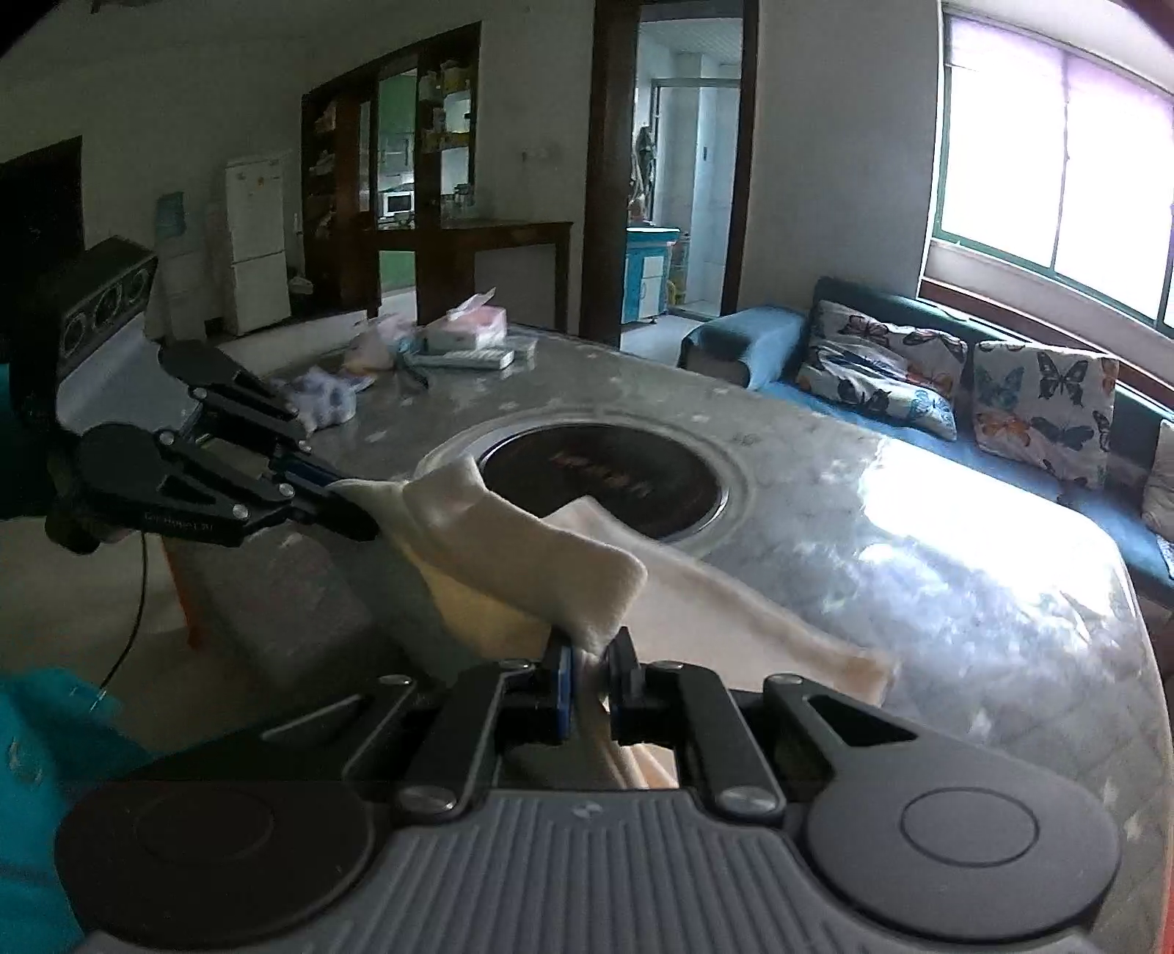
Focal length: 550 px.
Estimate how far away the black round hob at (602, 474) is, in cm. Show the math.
Physical span ≈ 22.7 cm
Endpoints: (484, 452), (724, 498)
Span in the image = √((724 - 484)² + (498 - 452)²) = 244 px
Distance from the camera = focal length × physical span / span in the image = 550 × 22.7 / 244 = 51.2 cm
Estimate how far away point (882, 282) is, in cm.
171.5
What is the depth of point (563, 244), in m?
2.461
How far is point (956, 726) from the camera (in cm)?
25.2
